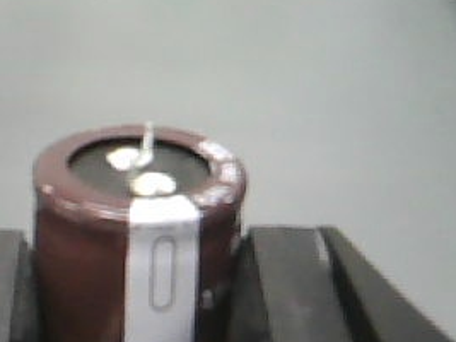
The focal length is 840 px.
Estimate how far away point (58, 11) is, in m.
2.29
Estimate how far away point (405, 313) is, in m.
0.10
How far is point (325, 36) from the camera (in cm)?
223.9
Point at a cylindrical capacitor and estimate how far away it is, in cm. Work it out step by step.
Location: (137, 207)
Endpoints: (40, 302), (228, 302)
Apparent span = 228 - 40 = 188 px
Physical span ≈ 2.4 cm
Depth = focal length × physical span / apparent span = 840 × 2.4 / 188 = 10.7 cm
